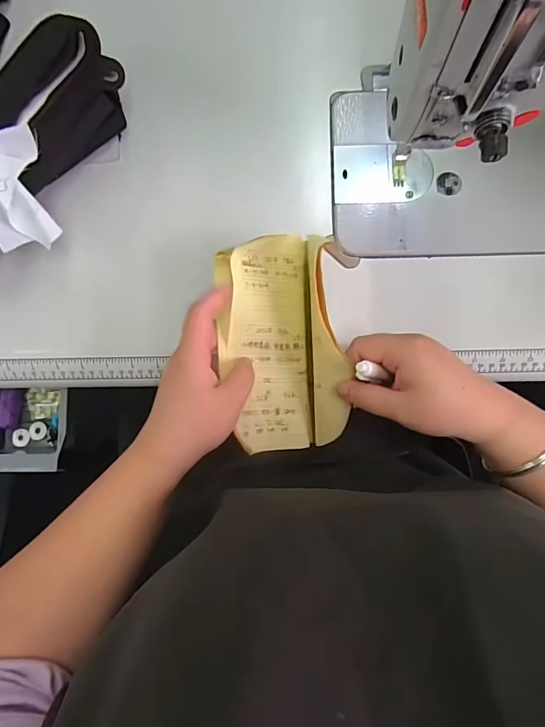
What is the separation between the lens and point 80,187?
43.1cm

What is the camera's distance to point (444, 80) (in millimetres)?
270

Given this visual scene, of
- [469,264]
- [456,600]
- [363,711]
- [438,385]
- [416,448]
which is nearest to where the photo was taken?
[363,711]

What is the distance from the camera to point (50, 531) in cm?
30.1

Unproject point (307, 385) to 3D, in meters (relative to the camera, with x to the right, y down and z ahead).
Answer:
(0.031, 0.020, 0.385)

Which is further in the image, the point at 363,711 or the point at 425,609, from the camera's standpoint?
the point at 425,609

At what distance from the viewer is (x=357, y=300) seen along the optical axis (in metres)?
0.426

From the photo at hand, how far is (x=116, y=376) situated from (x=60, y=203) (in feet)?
0.602

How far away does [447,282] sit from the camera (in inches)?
16.32

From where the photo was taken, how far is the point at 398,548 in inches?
8.68

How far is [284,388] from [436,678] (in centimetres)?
23.3

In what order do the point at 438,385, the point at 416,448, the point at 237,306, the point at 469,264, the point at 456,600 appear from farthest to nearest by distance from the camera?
the point at 416,448, the point at 469,264, the point at 237,306, the point at 438,385, the point at 456,600

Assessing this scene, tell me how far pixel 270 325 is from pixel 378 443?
8.53 inches

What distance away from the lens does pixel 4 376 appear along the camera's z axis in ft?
1.424

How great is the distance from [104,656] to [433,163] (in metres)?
0.471

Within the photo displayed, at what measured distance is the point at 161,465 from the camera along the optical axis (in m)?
0.296

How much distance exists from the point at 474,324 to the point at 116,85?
1.361 feet

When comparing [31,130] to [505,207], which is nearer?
[31,130]

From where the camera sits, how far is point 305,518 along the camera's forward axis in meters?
0.245

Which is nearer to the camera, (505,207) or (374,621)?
(374,621)

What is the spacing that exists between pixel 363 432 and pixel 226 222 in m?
0.283

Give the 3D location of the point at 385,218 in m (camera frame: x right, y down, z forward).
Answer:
(0.112, -0.143, 0.419)

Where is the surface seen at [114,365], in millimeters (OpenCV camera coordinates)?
(-157, 2, 423)
